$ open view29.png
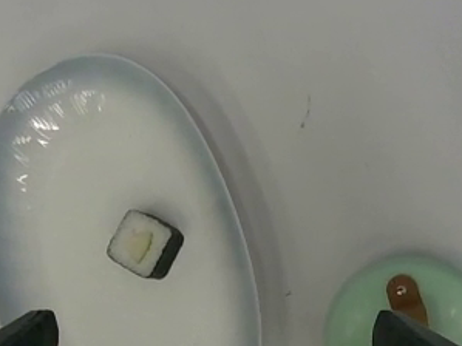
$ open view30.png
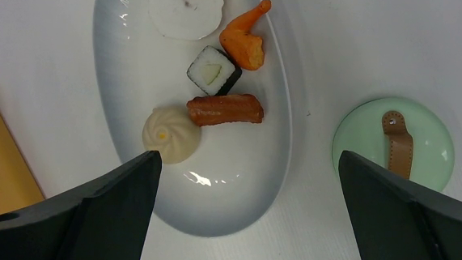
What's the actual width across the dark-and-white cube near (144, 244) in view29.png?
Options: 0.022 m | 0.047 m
0.047 m

